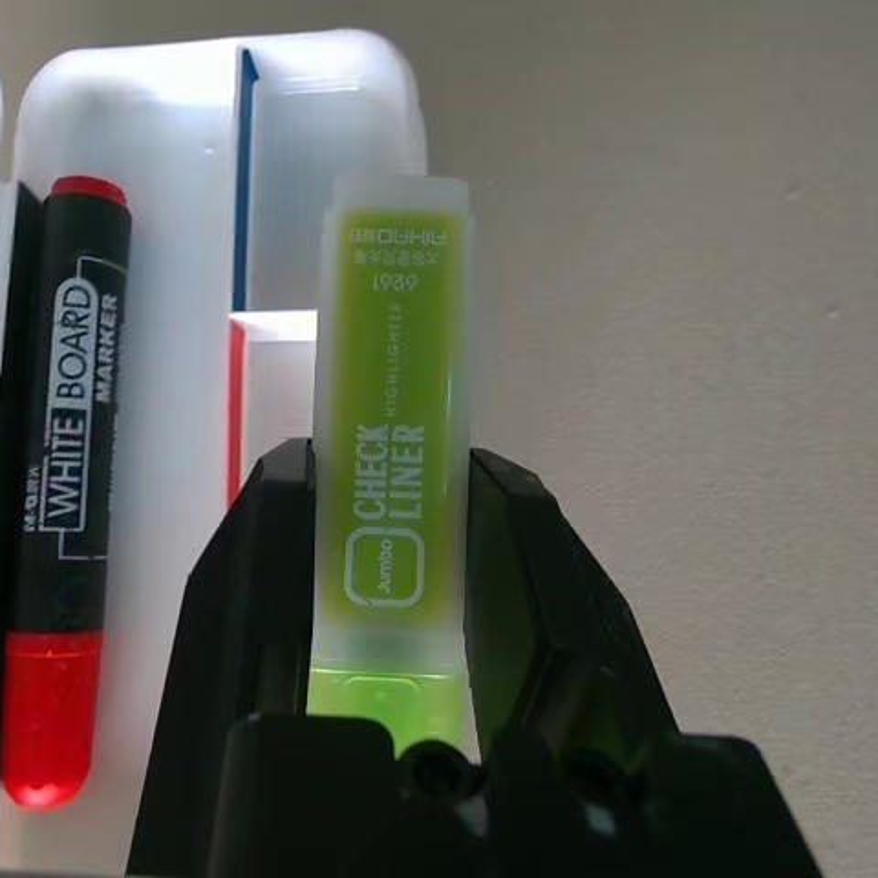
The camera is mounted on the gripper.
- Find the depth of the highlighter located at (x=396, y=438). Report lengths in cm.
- 10.6 centimeters
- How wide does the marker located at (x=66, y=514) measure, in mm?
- 16 millimeters
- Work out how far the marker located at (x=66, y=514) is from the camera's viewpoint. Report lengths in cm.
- 14.0 centimeters
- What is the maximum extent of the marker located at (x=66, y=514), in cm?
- 12.6 centimeters
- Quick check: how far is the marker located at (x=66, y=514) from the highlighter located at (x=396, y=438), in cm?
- 7.1 centimeters
